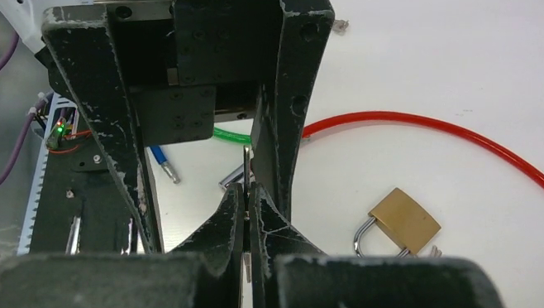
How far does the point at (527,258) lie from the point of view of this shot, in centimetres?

around 42.3cm

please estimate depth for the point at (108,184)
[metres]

around 0.434m

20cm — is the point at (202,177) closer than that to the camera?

no

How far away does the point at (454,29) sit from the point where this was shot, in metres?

around 0.610m

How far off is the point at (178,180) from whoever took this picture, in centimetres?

around 44.2cm

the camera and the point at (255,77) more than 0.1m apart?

yes

